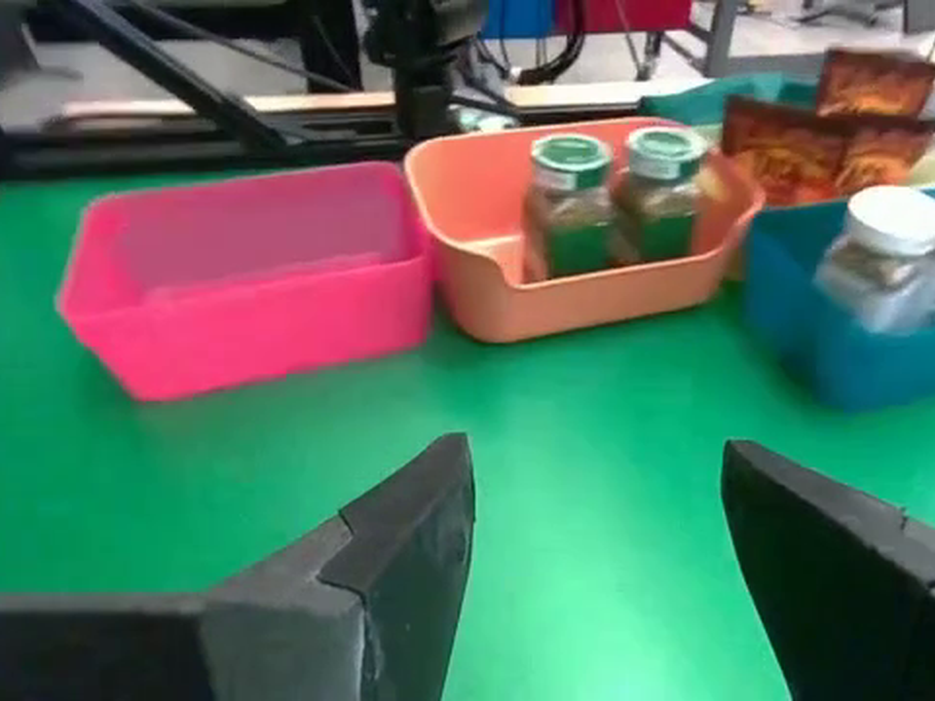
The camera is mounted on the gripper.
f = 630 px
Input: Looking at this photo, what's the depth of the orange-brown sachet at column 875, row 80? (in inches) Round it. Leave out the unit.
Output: 18
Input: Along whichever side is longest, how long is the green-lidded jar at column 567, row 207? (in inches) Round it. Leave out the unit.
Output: 3
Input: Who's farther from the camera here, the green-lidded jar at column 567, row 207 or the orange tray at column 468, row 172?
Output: orange tray
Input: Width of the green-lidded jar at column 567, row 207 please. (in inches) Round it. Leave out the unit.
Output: 2
